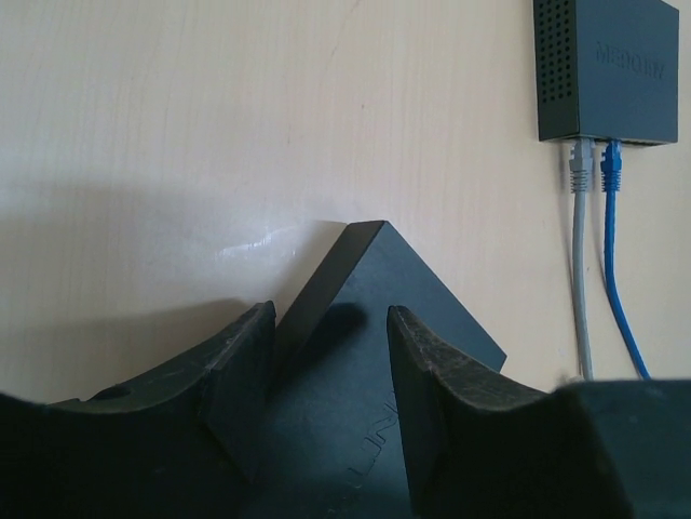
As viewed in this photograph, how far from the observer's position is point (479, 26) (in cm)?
21.7

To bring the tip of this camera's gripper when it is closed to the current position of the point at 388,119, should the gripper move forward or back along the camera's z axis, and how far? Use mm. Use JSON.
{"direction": "forward", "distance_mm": 34}

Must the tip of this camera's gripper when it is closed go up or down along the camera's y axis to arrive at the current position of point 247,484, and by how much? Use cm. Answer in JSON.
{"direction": "down", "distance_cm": 4.1}

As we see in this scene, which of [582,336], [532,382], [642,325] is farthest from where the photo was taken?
[642,325]

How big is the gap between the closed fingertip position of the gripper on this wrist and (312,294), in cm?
0.9

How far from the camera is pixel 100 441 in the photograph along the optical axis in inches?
1.90

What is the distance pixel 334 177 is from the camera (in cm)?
16.9

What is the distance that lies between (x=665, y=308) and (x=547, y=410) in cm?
44.8

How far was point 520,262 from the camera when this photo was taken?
0.814ft

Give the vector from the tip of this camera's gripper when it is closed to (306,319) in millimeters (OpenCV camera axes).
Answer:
(-8, 2, -8)

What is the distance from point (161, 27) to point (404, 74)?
102 mm

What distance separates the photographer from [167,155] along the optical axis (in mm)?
132

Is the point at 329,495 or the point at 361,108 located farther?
the point at 361,108

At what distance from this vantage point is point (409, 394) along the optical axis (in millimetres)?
103

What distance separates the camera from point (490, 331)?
9.22 inches

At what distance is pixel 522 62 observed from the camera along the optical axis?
240 mm

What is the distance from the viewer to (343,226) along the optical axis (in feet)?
0.566

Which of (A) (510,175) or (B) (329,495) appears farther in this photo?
(A) (510,175)

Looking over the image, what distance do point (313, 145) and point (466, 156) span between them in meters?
0.091

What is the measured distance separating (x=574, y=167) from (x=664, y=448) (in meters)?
0.270

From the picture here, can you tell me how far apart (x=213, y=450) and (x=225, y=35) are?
129mm

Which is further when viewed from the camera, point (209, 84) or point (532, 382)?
point (532, 382)

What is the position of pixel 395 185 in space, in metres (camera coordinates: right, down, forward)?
(0.021, -0.036, 0.188)

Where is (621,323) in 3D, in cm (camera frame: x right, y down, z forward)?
(21.4, 4.5, 32.8)

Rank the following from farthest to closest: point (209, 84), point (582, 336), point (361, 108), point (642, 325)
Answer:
point (642, 325) > point (582, 336) > point (361, 108) > point (209, 84)

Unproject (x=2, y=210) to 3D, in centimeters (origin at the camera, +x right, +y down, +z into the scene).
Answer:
(-9.0, -1.4, 10.9)
